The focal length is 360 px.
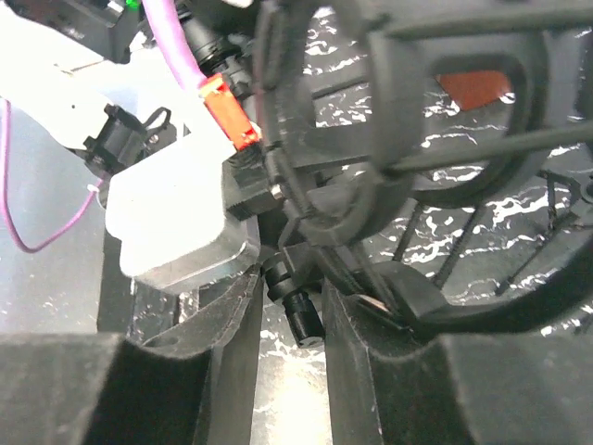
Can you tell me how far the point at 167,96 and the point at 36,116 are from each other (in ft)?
0.90

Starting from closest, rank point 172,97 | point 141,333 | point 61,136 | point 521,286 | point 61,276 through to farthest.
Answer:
point 521,286, point 61,136, point 141,333, point 61,276, point 172,97

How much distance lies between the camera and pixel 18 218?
24.36 inches

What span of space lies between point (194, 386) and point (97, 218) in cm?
60.6

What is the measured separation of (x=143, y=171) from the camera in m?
0.12

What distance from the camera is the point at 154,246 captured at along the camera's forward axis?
0.364 ft

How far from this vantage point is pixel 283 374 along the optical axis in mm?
413

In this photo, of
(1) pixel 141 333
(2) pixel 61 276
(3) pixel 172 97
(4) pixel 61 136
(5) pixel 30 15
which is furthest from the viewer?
(3) pixel 172 97

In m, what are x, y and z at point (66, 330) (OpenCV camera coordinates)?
(-0.327, 0.148, 0.510)

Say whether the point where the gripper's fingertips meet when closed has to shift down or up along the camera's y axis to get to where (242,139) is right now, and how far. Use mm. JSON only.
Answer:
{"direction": "up", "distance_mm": 44}

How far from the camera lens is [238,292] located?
11.2 cm

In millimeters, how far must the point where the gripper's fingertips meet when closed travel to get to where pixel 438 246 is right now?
319

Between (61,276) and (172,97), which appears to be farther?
(172,97)

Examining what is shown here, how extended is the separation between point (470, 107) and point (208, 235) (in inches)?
18.63

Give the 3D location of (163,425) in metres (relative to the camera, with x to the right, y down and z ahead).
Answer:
(-0.016, 0.025, 0.044)

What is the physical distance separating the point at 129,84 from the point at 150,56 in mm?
70

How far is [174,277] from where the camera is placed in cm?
11.9

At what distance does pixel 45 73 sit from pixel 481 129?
505mm

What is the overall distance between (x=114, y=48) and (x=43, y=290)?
1.668 ft

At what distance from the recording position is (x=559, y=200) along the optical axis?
0.41 meters

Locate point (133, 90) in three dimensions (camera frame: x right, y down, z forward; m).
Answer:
(-0.302, -0.251, 0.666)

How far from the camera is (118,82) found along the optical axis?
68.7cm

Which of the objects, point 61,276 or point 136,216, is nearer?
point 136,216

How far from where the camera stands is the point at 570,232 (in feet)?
1.28

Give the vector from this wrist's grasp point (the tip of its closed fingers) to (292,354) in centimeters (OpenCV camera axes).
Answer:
(-0.4, 12.8, 27.0)

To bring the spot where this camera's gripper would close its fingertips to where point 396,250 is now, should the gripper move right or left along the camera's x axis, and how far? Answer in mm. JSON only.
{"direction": "right", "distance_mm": 118}

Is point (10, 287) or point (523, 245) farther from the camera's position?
point (10, 287)
